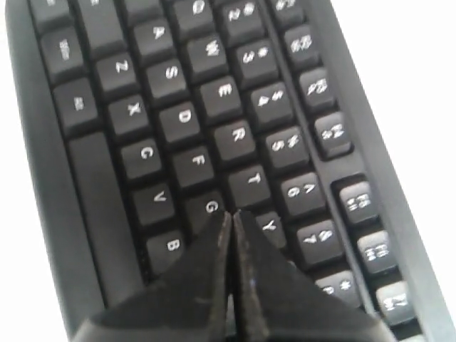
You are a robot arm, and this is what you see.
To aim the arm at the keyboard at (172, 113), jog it 2 centimeters to the left and 4 centimeters up.
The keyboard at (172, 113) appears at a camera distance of 14 centimeters.
